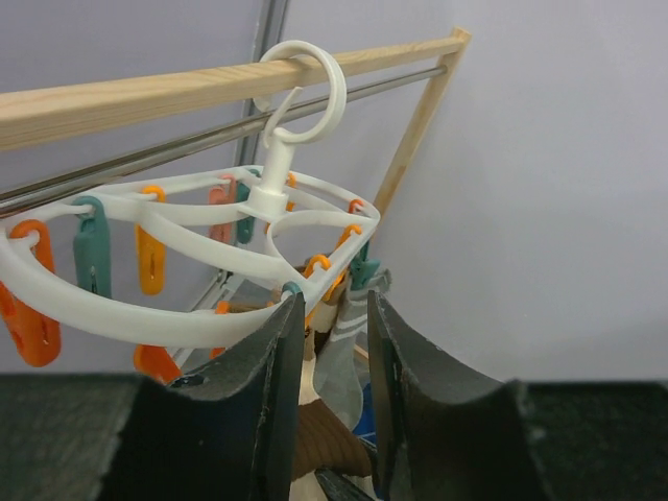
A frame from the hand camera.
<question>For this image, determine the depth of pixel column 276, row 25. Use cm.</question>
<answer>61.0 cm</answer>
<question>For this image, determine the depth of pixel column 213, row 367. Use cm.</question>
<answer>8.3 cm</answer>
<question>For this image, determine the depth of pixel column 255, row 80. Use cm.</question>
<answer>20.5 cm</answer>
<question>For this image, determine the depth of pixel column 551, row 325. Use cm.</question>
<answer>79.0 cm</answer>
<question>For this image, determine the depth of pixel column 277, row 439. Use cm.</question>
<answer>8.3 cm</answer>
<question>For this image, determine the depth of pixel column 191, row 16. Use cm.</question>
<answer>46.1 cm</answer>
